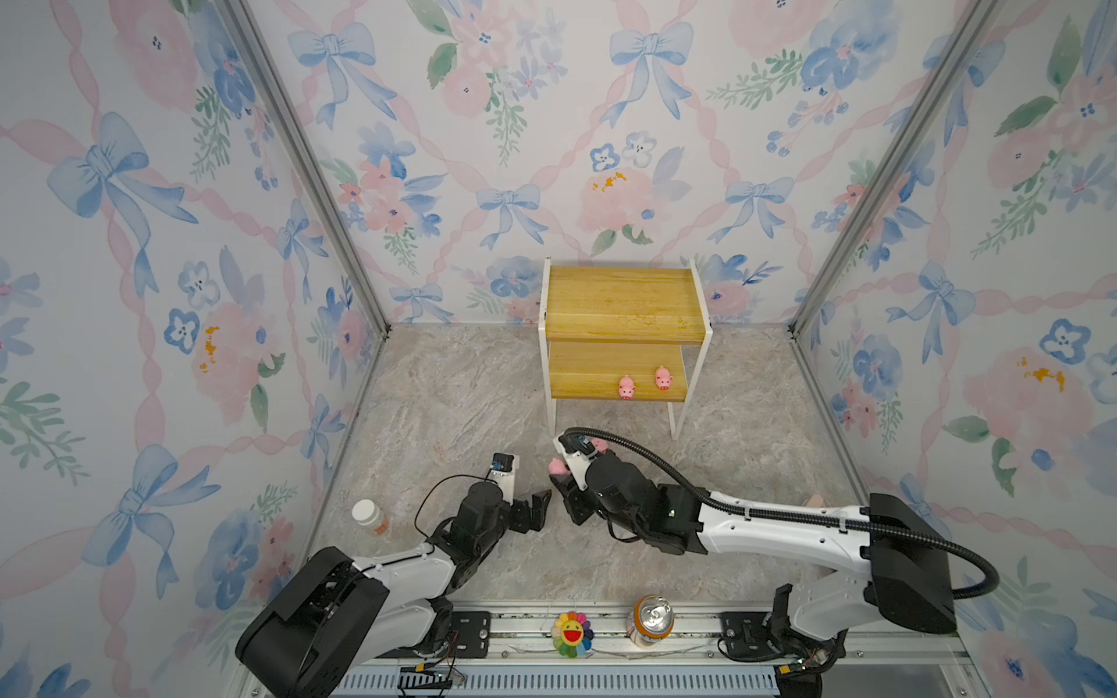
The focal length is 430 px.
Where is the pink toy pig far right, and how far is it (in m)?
(664, 376), 0.884 m
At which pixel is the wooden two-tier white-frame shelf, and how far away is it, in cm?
(611, 333), 75.9 cm
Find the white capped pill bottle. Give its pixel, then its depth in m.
(366, 512), 0.819 m
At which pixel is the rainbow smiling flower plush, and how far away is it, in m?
(573, 633), 0.753 m
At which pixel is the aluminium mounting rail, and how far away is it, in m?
(537, 649), 0.747 m
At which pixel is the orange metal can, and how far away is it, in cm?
(651, 621), 67.3 cm
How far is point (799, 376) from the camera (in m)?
1.12
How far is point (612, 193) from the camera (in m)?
0.96
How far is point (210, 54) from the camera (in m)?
0.66
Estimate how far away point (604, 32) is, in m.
0.75
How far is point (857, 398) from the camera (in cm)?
102.8
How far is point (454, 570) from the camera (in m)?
0.63
